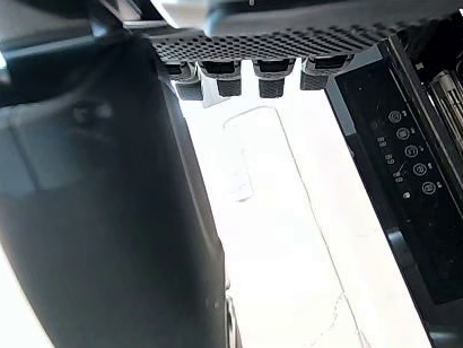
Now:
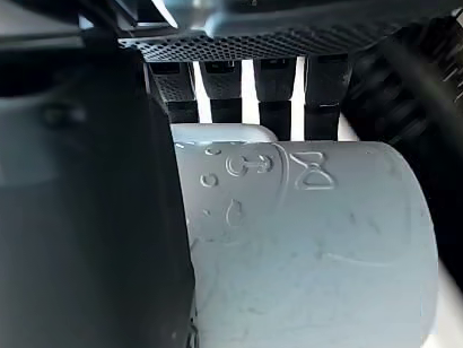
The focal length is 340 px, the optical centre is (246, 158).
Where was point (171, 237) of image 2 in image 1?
on the gripper
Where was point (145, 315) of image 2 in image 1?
on the gripper
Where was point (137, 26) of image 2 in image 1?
on the gripper
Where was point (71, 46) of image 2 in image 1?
on the gripper
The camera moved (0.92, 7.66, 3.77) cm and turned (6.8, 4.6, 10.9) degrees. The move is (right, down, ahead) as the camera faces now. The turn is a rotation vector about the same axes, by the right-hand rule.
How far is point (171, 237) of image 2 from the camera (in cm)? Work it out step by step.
Match in image 1: it moves with the camera, so can't triangulate
Estimated depth ≈ 6.2 cm
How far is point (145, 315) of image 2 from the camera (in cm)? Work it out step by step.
Match in image 1: it moves with the camera, so can't triangulate
Estimated depth ≈ 5.5 cm
